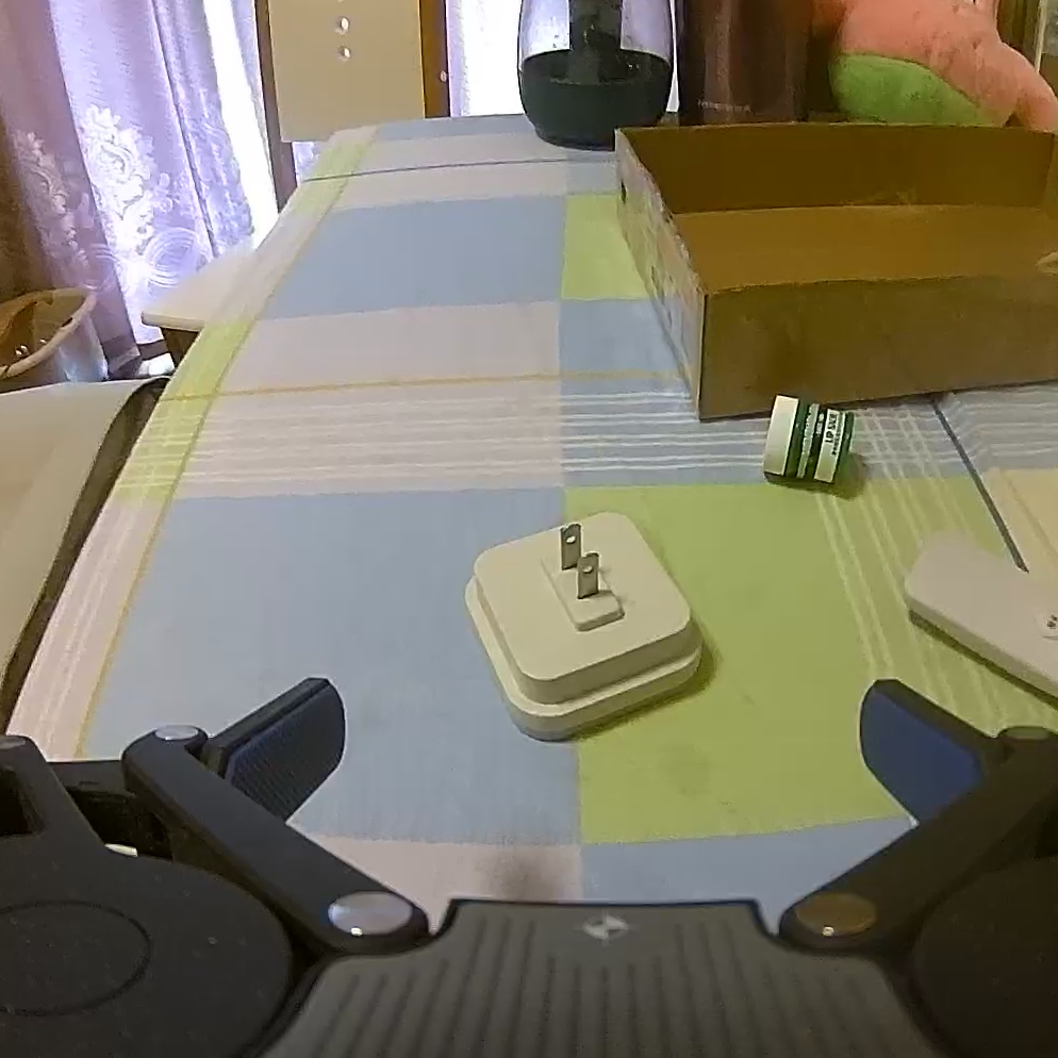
**Suppose the pink star plush leans over sideways onto the white charger block at 569,660. Which side of the pink star plush should be propped, right or left, camera's view?**
left

**Which way should the pink star plush slide to get closer to the centre of the photo, right or left?**
left

**When handing tools across in bottom-to-top image order, which of the white charger block at 569,660 or the pink star plush passes over last?**
the pink star plush

**By the rule that equal-sized things look smaller with distance, which of two equal-sized objects at these positions would seem smallest, the pink star plush or the white charger block at 569,660?**
the pink star plush

